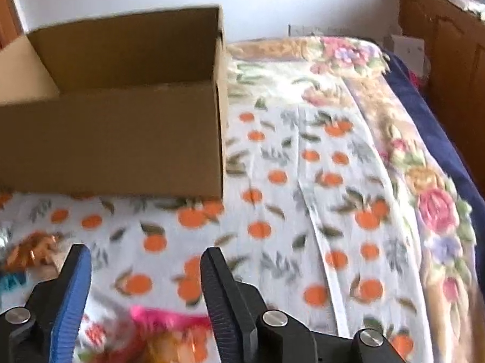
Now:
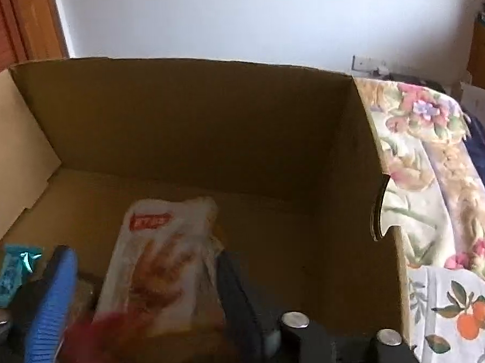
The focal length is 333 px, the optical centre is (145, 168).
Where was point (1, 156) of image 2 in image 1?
[27, 83]
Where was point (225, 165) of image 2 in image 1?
[161, 69]
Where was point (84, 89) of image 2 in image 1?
[75, 39]
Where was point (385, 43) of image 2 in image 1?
[316, 10]
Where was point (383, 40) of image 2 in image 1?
[314, 8]
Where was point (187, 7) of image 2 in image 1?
[135, 0]
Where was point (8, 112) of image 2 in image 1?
[28, 59]
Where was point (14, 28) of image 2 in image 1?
out of view
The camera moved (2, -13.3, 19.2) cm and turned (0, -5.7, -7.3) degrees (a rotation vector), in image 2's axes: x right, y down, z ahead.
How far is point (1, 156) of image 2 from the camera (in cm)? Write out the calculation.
Same point in image 1: (27, 83)
Lens distortion: too large to triangulate
Estimated depth ≈ 28.8 cm
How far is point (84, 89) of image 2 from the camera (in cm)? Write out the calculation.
Same point in image 1: (75, 39)
Lens distortion: too large to triangulate
Estimated depth ≈ 28.1 cm
